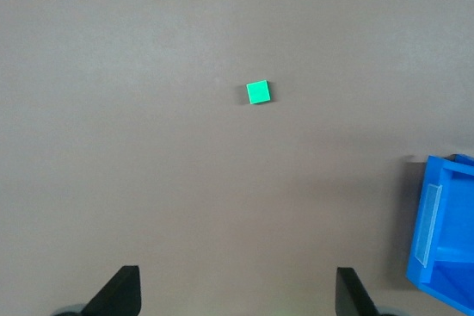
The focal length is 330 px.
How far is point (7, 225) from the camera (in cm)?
66.7
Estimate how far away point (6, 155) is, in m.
0.635
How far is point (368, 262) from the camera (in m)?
0.668
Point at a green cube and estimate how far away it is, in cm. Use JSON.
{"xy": [258, 91], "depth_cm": 57.7}
